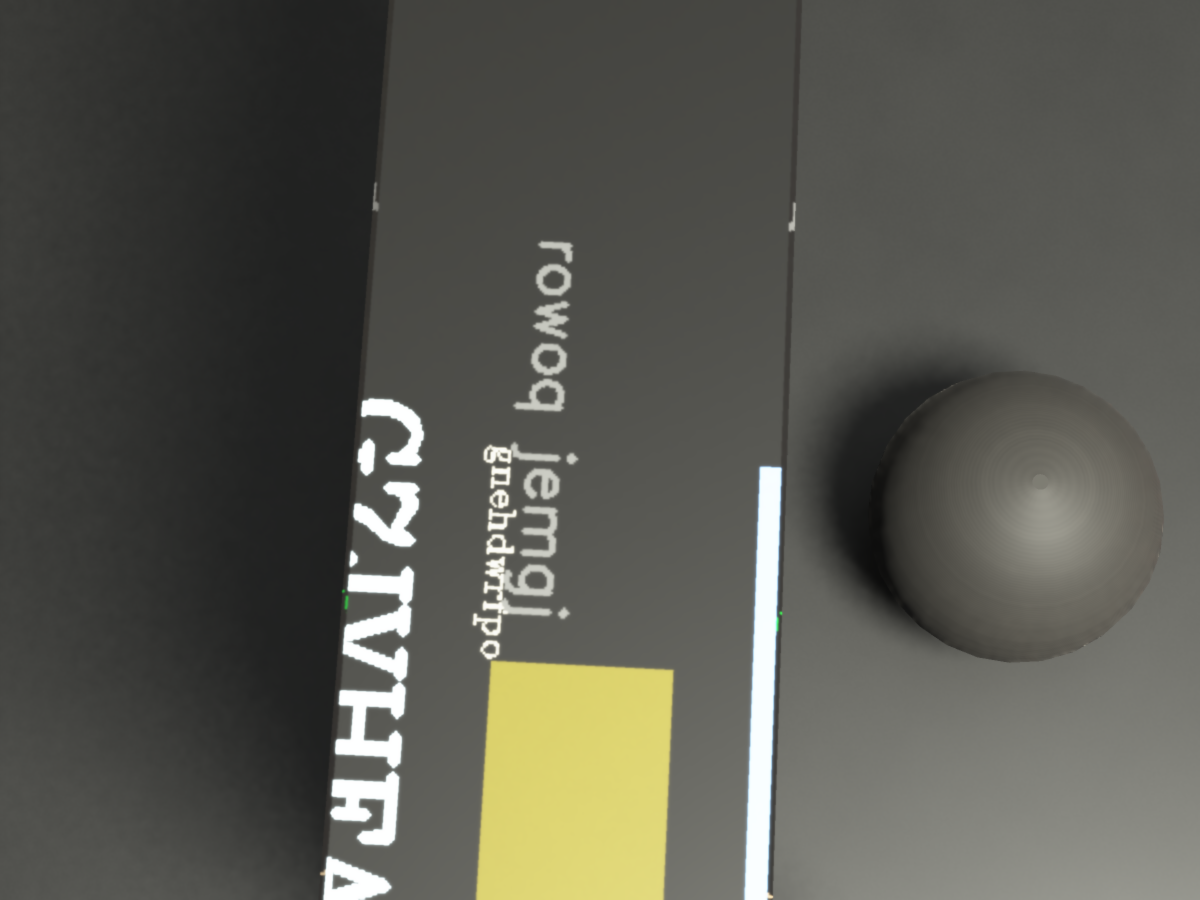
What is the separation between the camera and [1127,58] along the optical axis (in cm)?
62.2

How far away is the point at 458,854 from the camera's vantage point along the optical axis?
29.3 centimetres

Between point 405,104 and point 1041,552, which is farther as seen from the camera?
point 1041,552

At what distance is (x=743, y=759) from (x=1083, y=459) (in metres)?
0.252

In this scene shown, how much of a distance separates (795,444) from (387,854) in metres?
0.317

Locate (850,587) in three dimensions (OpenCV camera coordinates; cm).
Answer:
(6.0, 3.3, 58.8)

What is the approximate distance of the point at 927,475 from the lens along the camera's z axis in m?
0.536

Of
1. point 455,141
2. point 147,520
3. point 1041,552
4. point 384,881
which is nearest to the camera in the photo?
point 384,881

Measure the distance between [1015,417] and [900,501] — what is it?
31mm

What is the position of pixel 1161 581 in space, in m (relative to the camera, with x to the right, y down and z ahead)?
(0.136, 0.032, 0.589)

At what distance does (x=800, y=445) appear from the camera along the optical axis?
59.7cm

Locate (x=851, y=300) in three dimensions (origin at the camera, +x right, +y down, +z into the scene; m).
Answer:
(0.063, -0.037, 0.606)

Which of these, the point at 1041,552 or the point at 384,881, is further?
the point at 1041,552

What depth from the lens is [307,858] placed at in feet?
1.876

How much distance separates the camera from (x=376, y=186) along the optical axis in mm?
314

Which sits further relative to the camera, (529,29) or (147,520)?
(147,520)

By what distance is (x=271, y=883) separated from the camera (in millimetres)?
570

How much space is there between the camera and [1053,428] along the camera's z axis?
1.745ft

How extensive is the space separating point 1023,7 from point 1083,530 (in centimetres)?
16.5

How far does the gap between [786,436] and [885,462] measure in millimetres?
250

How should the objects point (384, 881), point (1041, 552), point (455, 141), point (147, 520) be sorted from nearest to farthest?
1. point (384, 881)
2. point (455, 141)
3. point (1041, 552)
4. point (147, 520)

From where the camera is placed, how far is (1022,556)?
0.526m

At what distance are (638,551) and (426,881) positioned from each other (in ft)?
0.157
